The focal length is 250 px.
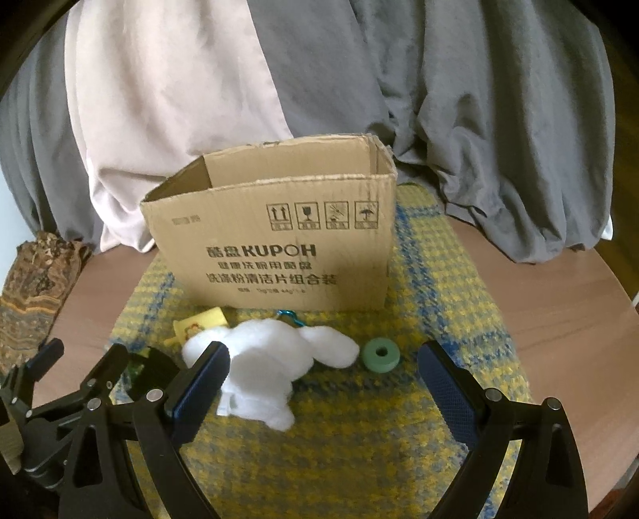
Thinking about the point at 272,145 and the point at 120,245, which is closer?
the point at 272,145

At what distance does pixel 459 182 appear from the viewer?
38.2 cm

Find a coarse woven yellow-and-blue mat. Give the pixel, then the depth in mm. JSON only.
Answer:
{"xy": [439, 319], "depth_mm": 239}

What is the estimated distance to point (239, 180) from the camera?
30.7 centimetres

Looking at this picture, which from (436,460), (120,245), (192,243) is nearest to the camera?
(436,460)

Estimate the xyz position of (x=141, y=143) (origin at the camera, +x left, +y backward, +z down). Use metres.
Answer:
(0.303, -0.282, -0.217)

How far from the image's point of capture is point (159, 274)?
34.3cm

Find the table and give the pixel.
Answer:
[559,303]

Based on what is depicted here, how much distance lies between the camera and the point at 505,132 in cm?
29.6

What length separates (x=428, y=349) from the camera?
0.100 metres

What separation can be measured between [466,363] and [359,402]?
0.109 metres

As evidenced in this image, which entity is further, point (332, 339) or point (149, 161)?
point (149, 161)

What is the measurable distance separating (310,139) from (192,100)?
0.237 meters

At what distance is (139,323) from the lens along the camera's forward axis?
26.7 centimetres

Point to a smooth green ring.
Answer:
[381,355]

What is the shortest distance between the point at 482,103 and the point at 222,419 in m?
0.557

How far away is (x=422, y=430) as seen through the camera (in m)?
0.160

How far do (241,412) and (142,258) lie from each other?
406 mm

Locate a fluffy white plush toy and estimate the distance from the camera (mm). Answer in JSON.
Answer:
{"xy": [276, 359], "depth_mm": 170}

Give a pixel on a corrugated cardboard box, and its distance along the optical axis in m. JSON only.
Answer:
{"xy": [276, 248], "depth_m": 0.201}

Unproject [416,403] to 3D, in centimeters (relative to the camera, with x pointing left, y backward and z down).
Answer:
(-7.9, -17.9, 11.0)

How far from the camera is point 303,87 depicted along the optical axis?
1.066 feet
